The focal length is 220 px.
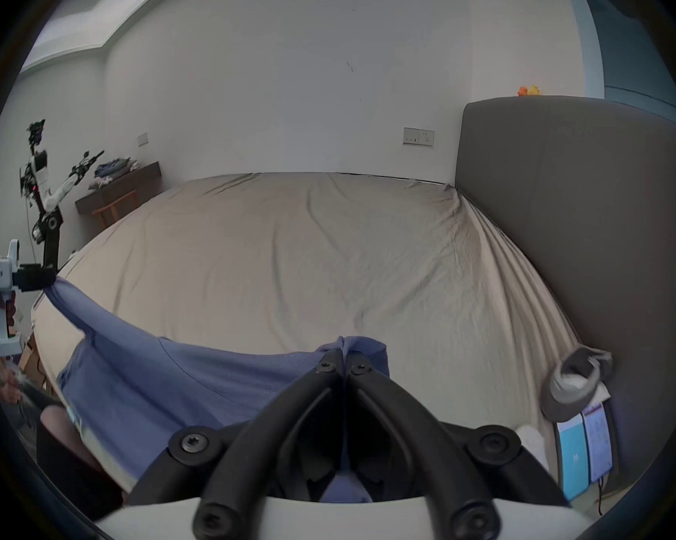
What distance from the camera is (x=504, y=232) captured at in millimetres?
607

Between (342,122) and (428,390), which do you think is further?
(342,122)

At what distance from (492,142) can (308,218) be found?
0.791m

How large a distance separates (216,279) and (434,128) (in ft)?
4.103

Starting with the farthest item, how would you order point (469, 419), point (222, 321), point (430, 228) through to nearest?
point (430, 228)
point (222, 321)
point (469, 419)

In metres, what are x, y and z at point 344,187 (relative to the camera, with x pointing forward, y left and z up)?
(0.961, -0.030, 0.382)

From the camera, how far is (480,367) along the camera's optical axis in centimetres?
27.5

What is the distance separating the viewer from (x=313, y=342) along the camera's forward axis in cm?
33.4

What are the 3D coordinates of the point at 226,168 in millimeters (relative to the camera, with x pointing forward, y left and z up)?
(1268, 782, 696)

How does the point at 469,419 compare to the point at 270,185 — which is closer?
the point at 469,419

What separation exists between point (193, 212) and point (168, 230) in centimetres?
16.3

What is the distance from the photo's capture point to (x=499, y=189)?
24.30 inches

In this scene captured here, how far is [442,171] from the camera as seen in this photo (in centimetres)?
109.6

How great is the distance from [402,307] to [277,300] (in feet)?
0.784

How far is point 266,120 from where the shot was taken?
1.054 meters

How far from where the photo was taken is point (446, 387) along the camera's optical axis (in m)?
0.259

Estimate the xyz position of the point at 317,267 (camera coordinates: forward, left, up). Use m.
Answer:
(0.489, 0.046, 0.006)

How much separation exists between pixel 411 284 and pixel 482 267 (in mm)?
218

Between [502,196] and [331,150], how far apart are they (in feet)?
3.058

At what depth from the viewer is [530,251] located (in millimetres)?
464

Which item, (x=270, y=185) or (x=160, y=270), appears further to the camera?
(x=270, y=185)

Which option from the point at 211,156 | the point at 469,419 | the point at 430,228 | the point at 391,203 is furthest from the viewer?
the point at 211,156

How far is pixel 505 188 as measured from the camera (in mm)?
577
